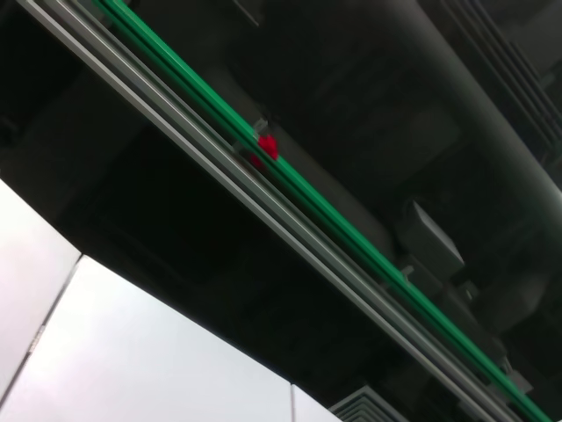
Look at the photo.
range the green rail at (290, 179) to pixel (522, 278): 1.54m
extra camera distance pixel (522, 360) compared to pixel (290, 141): 1.51m
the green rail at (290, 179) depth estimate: 2.16m
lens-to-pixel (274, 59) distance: 2.57m
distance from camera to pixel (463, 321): 2.90m
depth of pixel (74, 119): 2.21m
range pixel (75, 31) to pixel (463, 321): 2.32m
